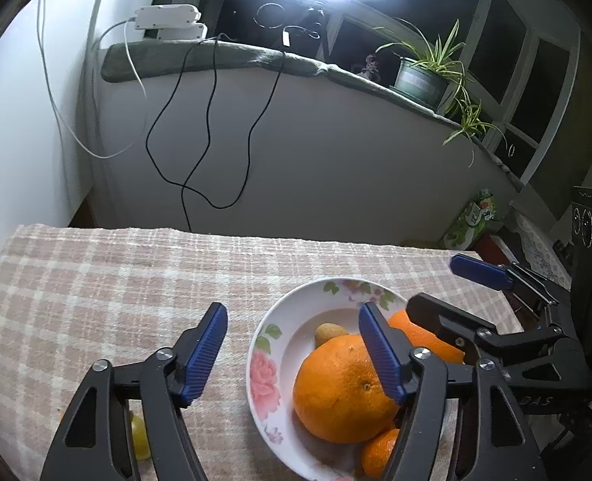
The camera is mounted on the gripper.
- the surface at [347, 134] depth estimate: 47.7 cm.
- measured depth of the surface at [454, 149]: 54.9 cm.
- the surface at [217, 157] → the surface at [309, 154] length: 19.6 cm.
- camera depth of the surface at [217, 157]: 44.3 cm.
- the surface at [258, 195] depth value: 54.6 cm.
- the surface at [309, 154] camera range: 49.6 cm.
